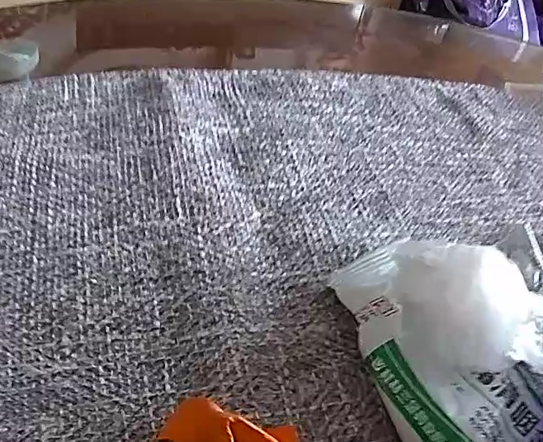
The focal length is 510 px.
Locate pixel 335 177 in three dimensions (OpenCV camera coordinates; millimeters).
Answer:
(29, -20, 231)

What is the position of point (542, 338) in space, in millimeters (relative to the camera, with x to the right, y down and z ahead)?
(82, 32, 136)

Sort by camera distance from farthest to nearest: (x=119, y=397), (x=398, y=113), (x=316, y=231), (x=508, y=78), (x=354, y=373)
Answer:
(x=508, y=78)
(x=398, y=113)
(x=316, y=231)
(x=354, y=373)
(x=119, y=397)

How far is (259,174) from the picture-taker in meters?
0.222

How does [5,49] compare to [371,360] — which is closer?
[371,360]

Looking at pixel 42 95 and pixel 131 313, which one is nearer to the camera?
pixel 131 313

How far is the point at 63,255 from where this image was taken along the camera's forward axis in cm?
17.3

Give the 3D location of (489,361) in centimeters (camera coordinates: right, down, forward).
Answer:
(6.3, 3.8, 13.3)

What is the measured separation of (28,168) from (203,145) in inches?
3.05

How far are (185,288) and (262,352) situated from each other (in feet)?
0.115

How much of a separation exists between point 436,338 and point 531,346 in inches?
1.25

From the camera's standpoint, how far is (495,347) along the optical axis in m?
0.130

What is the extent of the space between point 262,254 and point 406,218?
0.234 ft

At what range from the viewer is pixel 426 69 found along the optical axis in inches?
13.50

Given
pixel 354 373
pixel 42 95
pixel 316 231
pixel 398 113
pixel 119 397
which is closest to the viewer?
pixel 119 397

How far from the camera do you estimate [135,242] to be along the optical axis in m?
0.183

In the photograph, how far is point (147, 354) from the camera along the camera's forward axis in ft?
0.502

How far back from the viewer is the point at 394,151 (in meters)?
0.256

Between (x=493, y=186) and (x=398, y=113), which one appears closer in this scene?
(x=493, y=186)

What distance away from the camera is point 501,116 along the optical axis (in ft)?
1.032

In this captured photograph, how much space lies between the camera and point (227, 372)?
0.153 metres

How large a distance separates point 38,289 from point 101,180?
0.058 metres
